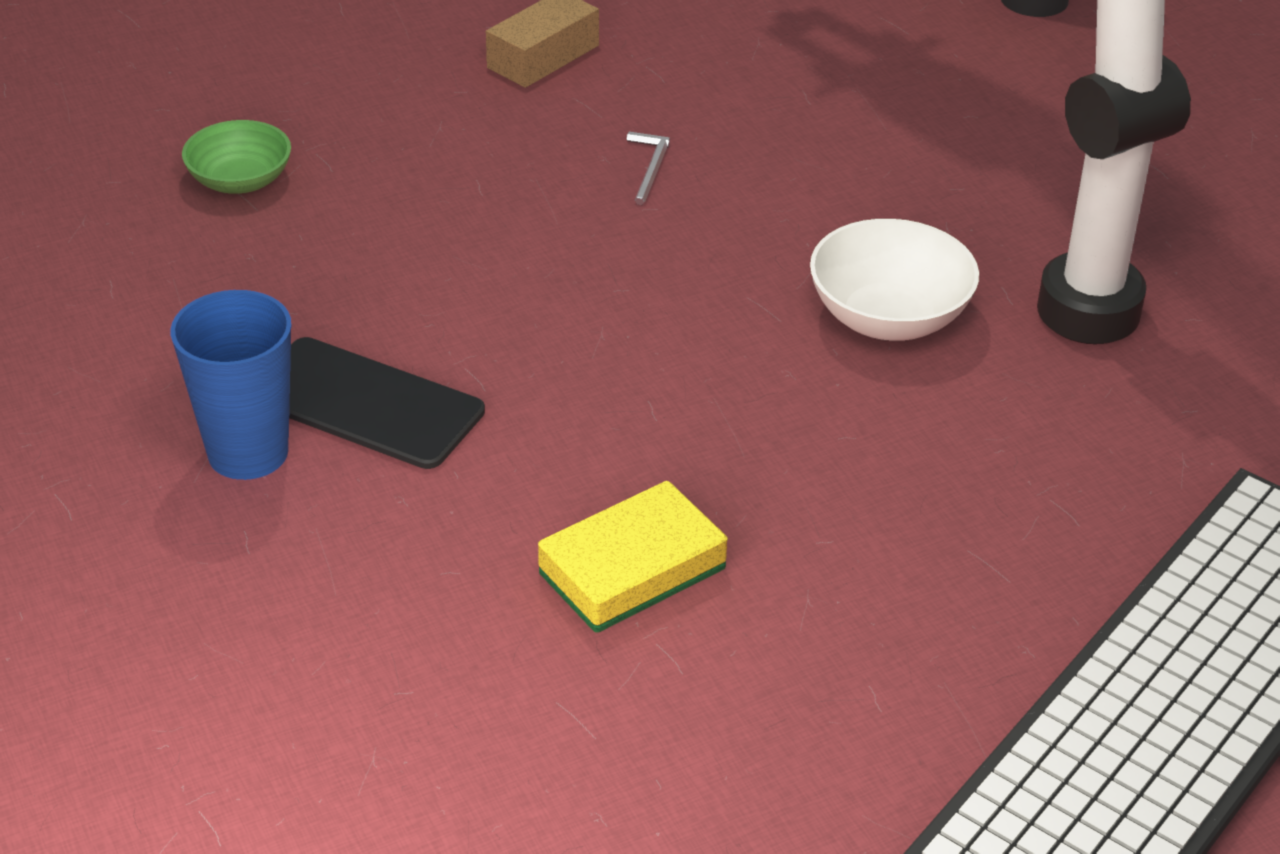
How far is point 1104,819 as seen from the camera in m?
1.256

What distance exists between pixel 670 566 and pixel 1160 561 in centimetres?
31.3

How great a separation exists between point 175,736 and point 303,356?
343 mm

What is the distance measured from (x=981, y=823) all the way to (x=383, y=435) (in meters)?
0.492

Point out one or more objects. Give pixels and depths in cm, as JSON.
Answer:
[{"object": "cup", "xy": [242, 389], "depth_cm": 141.8}, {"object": "box", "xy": [542, 39], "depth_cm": 182.7}]

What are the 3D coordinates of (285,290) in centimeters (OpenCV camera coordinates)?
(-26.0, -10.0, 163.3)

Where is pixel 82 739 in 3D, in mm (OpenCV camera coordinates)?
(-328, 184, 1311)

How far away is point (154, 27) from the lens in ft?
6.237

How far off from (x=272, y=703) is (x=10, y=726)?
153mm

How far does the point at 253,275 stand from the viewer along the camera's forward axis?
1.645 m

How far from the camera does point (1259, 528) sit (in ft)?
4.709

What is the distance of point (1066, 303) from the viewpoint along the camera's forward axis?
5.194 feet

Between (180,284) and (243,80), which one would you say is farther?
(243,80)

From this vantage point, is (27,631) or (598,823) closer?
(598,823)

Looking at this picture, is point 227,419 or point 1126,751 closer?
point 1126,751

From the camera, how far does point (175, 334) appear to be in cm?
142.2

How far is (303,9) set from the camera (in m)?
1.927

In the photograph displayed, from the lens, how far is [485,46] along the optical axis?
1.886 meters
